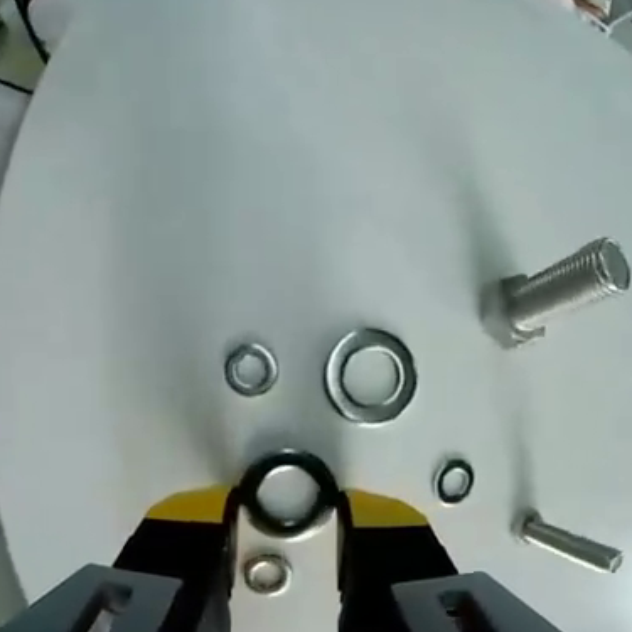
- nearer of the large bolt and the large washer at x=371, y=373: large bolt
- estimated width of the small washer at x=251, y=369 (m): 0.02
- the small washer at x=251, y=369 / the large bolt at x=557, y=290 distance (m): 0.11
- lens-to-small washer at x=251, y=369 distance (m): 0.13
